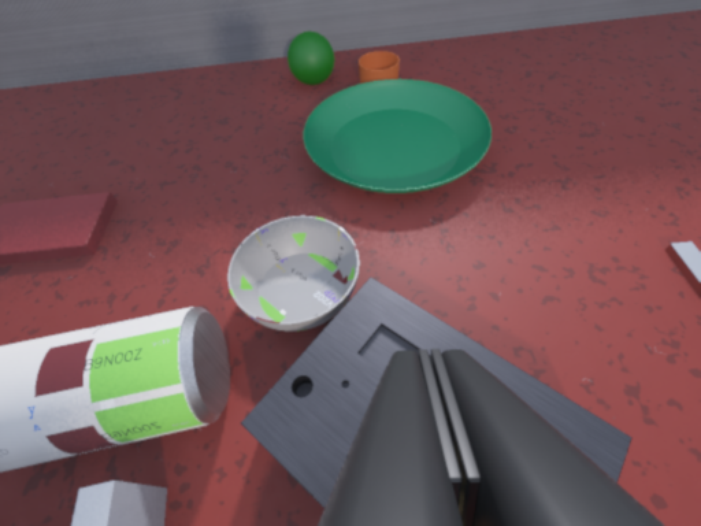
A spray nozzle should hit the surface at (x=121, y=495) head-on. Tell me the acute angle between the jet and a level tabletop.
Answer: 0 degrees
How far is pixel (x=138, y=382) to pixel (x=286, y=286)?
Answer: 0.117 meters
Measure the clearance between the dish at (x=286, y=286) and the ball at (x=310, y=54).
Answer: 0.236 meters
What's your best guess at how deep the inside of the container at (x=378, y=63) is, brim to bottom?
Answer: 0.021 meters
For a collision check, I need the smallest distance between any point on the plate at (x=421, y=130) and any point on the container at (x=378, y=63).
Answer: 0.020 meters
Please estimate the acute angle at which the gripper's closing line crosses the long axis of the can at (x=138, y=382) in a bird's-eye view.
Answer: 12 degrees
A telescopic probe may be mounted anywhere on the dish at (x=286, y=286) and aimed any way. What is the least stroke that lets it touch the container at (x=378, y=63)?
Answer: 0.243 meters
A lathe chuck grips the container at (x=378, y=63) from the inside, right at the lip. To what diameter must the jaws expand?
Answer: 0.046 meters
